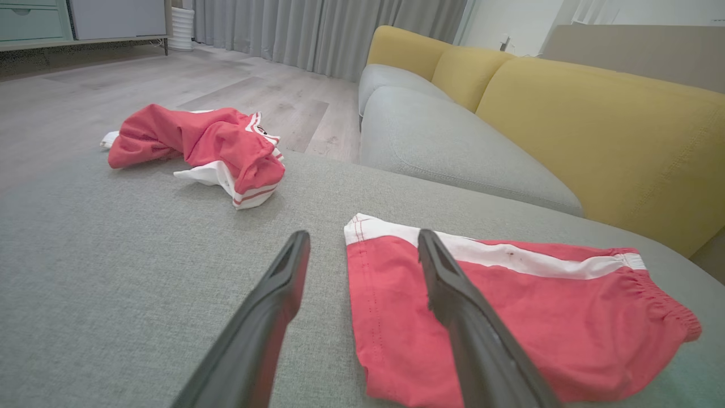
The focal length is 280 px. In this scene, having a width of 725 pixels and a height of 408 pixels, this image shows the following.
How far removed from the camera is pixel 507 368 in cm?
5.7

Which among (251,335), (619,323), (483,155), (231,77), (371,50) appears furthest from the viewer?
(371,50)

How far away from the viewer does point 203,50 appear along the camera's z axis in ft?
9.423

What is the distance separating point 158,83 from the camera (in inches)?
66.42

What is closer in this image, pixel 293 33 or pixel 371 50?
pixel 371 50

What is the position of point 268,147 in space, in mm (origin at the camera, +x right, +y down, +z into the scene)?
(-92, -67, 269)

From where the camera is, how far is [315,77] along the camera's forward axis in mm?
3091

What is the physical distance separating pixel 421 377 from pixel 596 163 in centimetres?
88.0

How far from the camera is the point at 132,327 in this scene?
0.555 feet

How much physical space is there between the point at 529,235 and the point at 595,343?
18.7 centimetres

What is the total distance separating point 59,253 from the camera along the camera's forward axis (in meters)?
0.196

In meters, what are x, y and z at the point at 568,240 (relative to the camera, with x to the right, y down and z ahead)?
(0.297, 0.035, 0.393)

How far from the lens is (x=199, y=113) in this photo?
374 millimetres

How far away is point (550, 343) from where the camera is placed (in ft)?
0.694

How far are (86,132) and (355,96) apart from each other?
2.185 m

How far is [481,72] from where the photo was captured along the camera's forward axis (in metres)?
1.589

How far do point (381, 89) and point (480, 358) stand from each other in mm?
1560

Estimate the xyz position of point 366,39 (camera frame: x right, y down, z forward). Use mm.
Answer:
(37, -2087, 3237)

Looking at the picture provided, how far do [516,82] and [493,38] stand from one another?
1.367m

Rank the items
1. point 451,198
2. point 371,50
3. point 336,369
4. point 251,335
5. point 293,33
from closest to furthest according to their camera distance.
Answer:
point 251,335
point 336,369
point 451,198
point 371,50
point 293,33

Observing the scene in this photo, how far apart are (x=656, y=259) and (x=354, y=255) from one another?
53.2 cm

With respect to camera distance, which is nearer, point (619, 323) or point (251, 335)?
point (251, 335)
